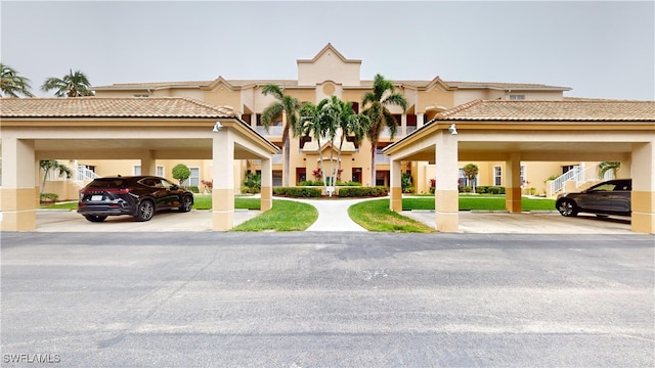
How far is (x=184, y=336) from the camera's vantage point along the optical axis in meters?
3.26

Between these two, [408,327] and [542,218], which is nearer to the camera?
[408,327]

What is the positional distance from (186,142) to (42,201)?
15.6m

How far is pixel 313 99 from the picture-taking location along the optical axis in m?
32.9

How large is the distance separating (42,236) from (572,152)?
20621mm

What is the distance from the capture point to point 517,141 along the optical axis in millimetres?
9820

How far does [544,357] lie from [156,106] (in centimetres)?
1173

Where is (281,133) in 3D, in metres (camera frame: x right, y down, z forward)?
(-4.84, -5.38, 32.41)

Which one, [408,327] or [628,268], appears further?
[628,268]

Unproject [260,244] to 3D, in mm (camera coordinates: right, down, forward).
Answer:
(-1653, 1501, 7523)

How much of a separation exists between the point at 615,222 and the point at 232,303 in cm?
1491

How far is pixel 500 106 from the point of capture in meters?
10.7

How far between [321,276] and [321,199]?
53.9ft

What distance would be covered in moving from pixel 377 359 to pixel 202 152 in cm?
1511

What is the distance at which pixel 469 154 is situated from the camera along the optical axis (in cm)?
1576

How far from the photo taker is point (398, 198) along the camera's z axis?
15.9 m

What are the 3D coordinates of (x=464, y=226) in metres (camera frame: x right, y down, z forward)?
(4.86, 1.51, 10.86)

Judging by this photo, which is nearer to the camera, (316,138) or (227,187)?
(227,187)

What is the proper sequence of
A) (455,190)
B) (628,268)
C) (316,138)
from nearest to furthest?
(628,268), (455,190), (316,138)

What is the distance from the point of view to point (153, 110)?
9922 millimetres

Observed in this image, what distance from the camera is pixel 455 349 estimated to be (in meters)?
3.04

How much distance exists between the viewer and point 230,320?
3633 millimetres

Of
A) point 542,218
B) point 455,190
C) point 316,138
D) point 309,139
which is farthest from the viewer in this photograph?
point 309,139
